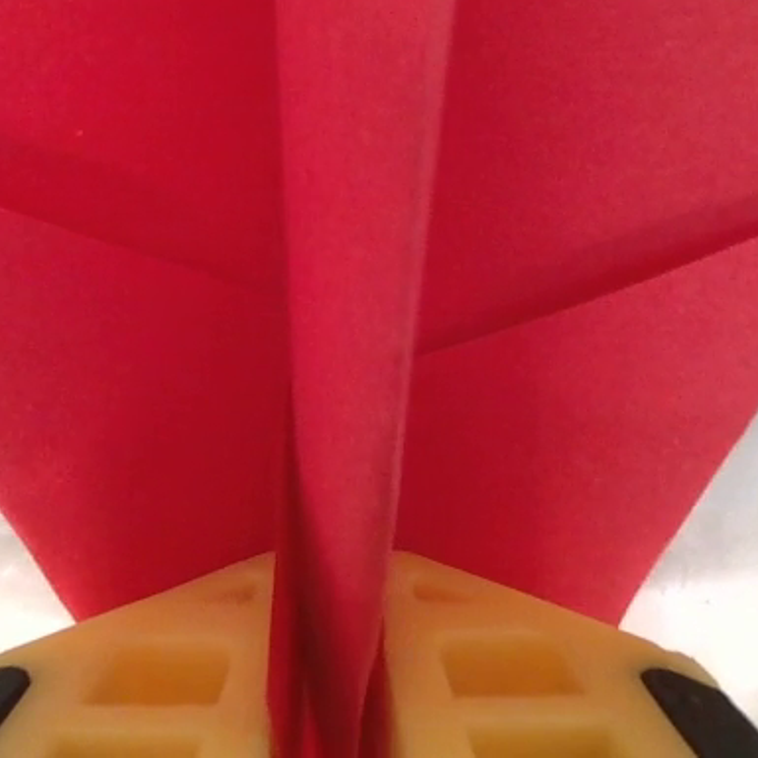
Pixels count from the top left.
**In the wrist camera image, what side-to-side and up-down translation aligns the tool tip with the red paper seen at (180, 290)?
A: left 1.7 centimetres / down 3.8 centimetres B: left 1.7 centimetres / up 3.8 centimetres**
B

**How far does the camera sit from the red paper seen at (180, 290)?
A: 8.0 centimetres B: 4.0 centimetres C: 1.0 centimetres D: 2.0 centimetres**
A

